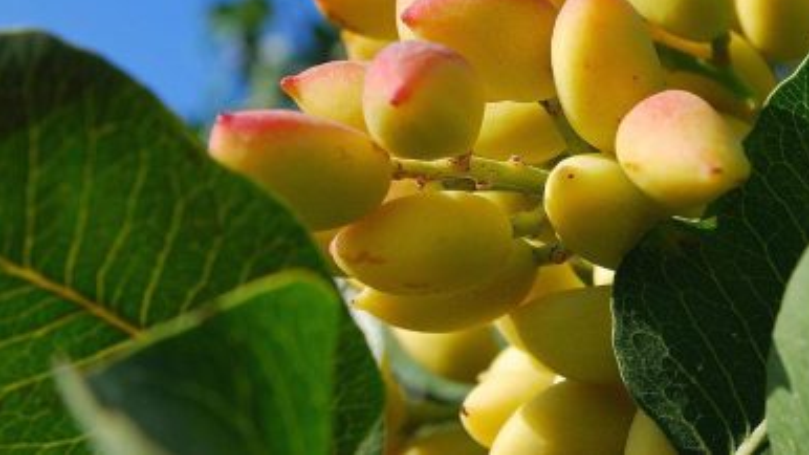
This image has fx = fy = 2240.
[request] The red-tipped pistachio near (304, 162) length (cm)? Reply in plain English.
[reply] The estimate for the length of the red-tipped pistachio near (304, 162) is 2.2 cm.
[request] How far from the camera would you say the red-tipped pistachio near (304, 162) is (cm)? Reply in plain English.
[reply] From the viewpoint of this photo, the red-tipped pistachio near (304, 162) is 26.9 cm away.
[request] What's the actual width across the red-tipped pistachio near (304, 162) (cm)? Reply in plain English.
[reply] The width of the red-tipped pistachio near (304, 162) is 1.1 cm.
